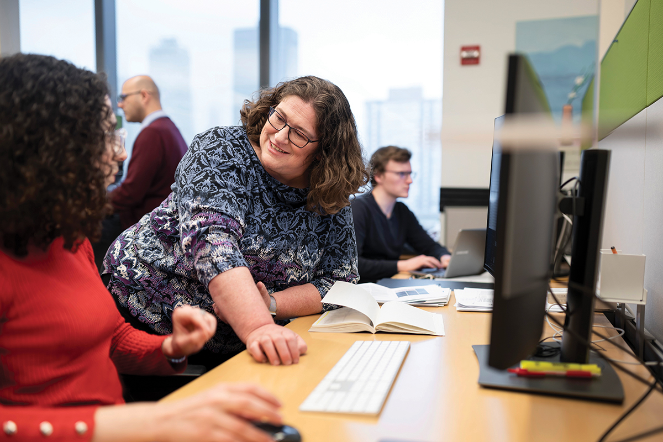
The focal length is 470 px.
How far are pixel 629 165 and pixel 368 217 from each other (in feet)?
4.47

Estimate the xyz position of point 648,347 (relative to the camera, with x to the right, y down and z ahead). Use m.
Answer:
(0.65, 0.26, 0.95)

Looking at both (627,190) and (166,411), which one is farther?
(627,190)

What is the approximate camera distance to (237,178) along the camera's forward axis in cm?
116

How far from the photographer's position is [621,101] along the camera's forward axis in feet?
5.62

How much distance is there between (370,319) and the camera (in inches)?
42.8

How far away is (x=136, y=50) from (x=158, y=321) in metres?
3.54

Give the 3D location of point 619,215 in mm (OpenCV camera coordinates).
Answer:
(1041, -19, 1688)

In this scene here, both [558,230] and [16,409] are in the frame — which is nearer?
[16,409]

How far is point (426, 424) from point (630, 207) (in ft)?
3.96

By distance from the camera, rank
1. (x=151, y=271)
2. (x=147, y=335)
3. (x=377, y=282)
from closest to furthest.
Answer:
(x=147, y=335) → (x=151, y=271) → (x=377, y=282)

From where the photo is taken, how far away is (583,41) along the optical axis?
3.19m

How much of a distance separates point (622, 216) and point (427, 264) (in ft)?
3.11

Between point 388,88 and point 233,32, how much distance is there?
1.38m

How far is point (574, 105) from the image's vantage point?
3.24m

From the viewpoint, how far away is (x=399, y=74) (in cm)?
370

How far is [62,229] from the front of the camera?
70cm

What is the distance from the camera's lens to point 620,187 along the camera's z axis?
165 cm

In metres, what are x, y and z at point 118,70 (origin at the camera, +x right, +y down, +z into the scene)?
(-1.85, -1.31, 4.07)

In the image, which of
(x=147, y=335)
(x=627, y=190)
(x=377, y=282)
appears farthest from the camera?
(x=377, y=282)

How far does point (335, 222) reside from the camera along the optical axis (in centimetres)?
135

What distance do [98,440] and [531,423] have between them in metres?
0.55

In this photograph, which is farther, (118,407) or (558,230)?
(558,230)
